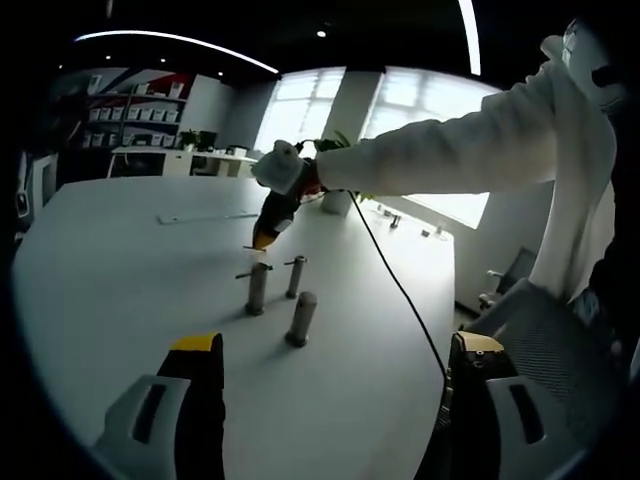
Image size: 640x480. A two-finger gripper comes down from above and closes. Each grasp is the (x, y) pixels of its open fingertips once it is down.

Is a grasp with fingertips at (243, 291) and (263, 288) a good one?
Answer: No

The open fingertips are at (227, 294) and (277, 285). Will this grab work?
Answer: Yes

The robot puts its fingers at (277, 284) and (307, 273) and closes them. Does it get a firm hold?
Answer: Yes

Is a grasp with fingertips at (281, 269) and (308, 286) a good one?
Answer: Yes

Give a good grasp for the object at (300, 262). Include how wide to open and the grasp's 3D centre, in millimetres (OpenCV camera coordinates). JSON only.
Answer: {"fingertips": [[284, 272], [302, 284]], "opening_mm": 34, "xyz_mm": [-55, 47, 285]}

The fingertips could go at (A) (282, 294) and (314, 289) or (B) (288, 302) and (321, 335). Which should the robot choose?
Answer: B

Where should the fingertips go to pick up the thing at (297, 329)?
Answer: [[284, 313], [319, 324]]

